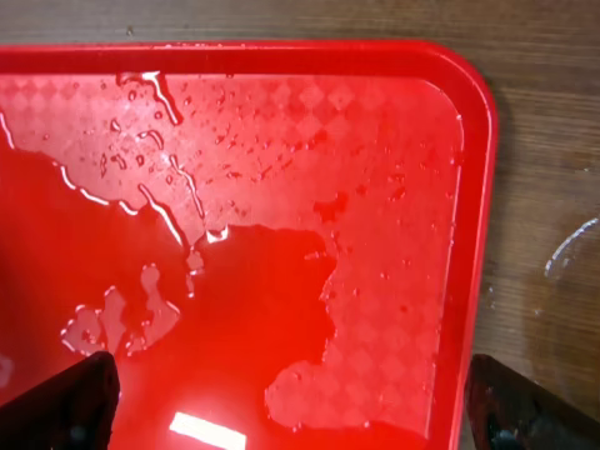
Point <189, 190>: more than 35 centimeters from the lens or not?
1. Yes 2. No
2

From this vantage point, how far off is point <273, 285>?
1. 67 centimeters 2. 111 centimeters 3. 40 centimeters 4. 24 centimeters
4

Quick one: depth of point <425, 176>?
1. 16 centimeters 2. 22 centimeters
2

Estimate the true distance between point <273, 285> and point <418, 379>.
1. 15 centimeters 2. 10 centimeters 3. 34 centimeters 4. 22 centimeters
2

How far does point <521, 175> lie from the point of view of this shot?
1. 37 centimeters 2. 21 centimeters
2

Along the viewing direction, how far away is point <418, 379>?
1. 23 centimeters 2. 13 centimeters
1

